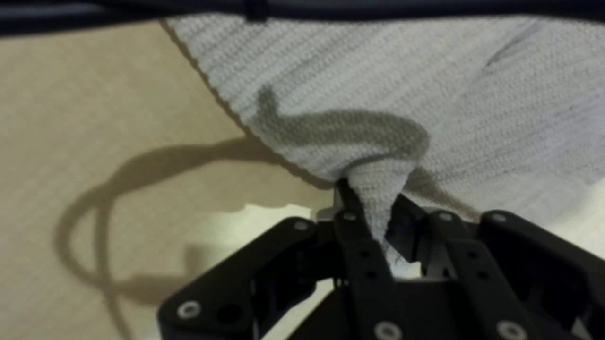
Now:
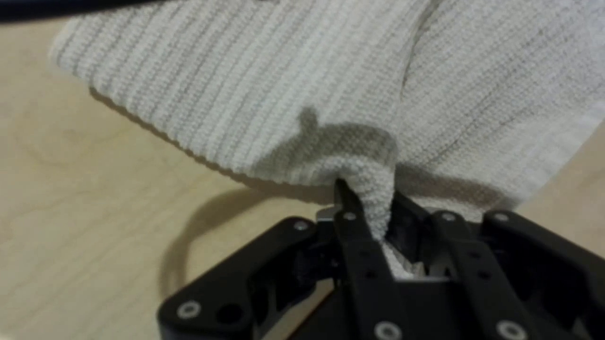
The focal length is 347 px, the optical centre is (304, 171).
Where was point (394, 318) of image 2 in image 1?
on the gripper
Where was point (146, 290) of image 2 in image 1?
[24, 57]
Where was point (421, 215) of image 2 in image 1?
on the gripper
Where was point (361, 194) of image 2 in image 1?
moved
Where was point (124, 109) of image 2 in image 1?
out of view
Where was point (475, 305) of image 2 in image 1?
on the gripper
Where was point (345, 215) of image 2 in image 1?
on the gripper
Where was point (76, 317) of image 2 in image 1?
out of view
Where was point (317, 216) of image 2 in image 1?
on the gripper
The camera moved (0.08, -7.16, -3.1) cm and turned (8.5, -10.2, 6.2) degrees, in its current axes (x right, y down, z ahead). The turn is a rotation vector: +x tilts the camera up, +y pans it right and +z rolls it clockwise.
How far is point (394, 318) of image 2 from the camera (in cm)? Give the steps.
In image 1: it moves with the camera, so can't triangulate
Depth by eye ≈ 7.2 cm
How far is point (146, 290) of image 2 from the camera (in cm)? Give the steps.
In image 1: (24, 57)
Lens distortion: small
With the camera's turn undone = (24, 57) rotated by (-8.5, 10.2, -6.2) degrees = (114, 144)
Shift in y = 144 − 290 = -146 px
Pixels from centre = 144 − 171 = -27 px
Depth = (focal length × move down − pixels from centre × move ahead) / shift = (347 × (-7.16) − (-27) × (-3.1)) / (-146) = (-2484.52 − 83.7) / (-146) = -2568.22 / (-146) = 17.6 cm
